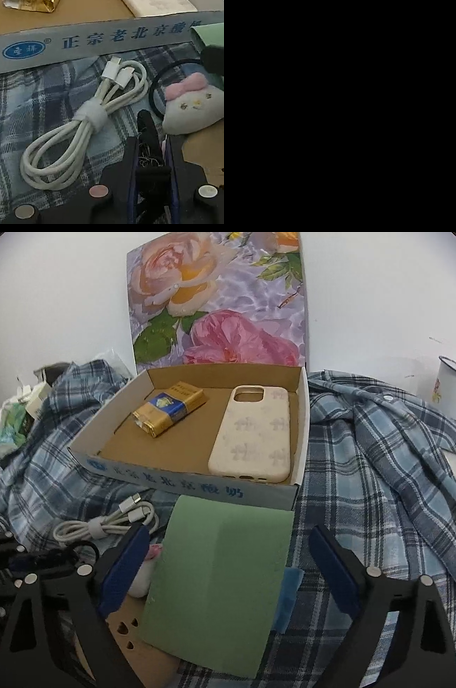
range to the pink bow near 196,105	14.0 cm
the surface at 178,28 distance to camera	19.3 cm
the surface at 32,199 camera range	12.9 cm
camera range to the surface at 176,60	20.3 cm
viewer distance to the surface at 176,121	14.4 cm
farther item, the surface at 90,165 vs the surface at 153,54	the surface at 153,54
the surface at 107,114 depth from viewpoint	16.0 cm
line length the pink bow near 196,105 to the surface at 178,28	8.5 cm
